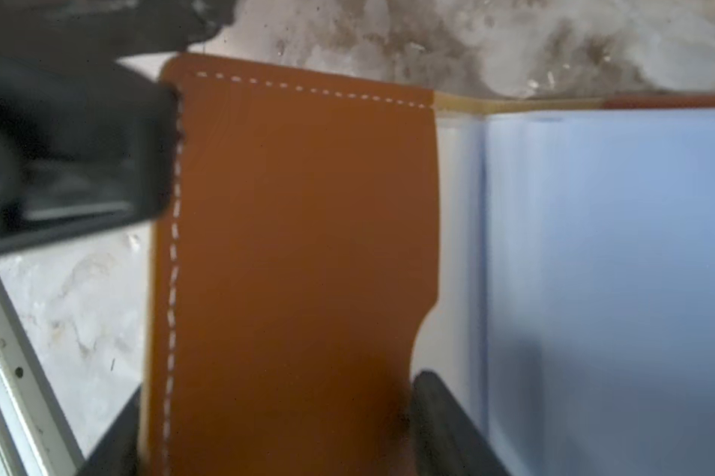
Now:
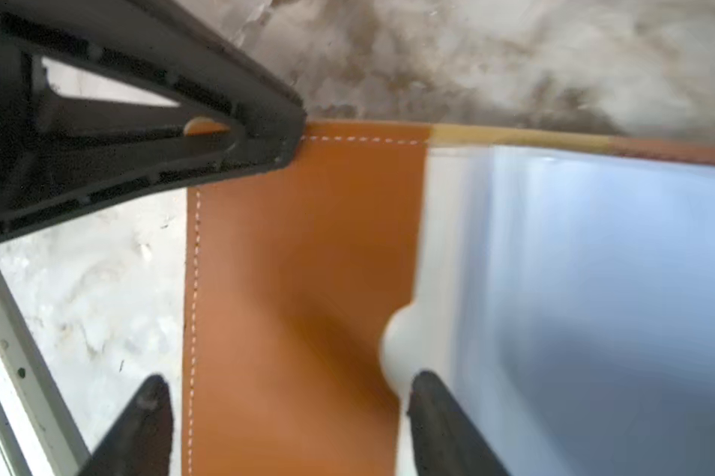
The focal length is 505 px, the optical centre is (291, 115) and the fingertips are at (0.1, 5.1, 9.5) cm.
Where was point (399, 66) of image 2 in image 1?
[394, 27]
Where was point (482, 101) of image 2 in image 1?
[489, 60]
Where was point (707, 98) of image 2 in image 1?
out of view
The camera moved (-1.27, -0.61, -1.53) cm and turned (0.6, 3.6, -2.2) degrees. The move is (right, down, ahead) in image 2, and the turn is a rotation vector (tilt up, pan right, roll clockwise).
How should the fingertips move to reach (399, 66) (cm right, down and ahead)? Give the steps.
In image 1: (394, 27)
Lens distortion: small
Corrected for the turn = (394, 27) rotated by (-0.6, -3.6, 2.2) degrees = (364, 37)
Shift in x = 364 - 399 = -35 px
Pixels from centre = 364 - 291 = 73 px
Depth = (focal length * move right - pixels from centre * move ahead) / shift = (505 * (-1.27) - 73 * (-1.53)) / (-35) = (-641.35 - (-111.69)) / (-35) = -529.66 / (-35) = 15.1 cm
Right of the camera = (x - centre x) * depth / focal length = (399 - 291) * 15.1 / 505 = 3.2 cm
Down from the camera = (y - centre y) * depth / focal length = (66 - 115) * 15.1 / 505 = -1.5 cm
From the fingertips = (right, down, depth) - fingertips = (3.2, -1.5, 15.1) - (0.1, 5.1, 9.5) = (3.1, -6.6, 5.6) cm
Is that point where the fingertips would close? no
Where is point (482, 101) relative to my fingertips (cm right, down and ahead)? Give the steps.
In image 1: (489, 60)
Lens distortion: small, but non-square pixels can throw off triangulation
Depth by eye ~ 14.2 cm
Right of the camera = (x - centre x) * depth / focal length = (482 - 291) * 14.2 / 505 = 5.4 cm
Down from the camera = (y - centre y) * depth / focal length = (101 - 115) * 14.2 / 505 = -0.4 cm
From the fingertips = (right, down, depth) - fingertips = (5.4, -0.4, 14.2) - (0.1, 5.1, 9.5) = (5.3, -5.5, 4.7) cm
Is that point where the fingertips would close? no
